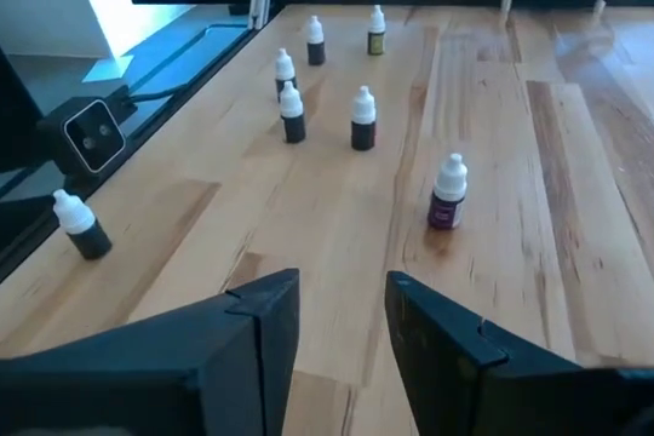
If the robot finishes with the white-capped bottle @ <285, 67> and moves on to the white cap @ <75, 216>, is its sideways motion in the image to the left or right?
left

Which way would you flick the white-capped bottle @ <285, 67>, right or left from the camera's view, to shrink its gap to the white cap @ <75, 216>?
left

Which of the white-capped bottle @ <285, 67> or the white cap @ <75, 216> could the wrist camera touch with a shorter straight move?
the white cap

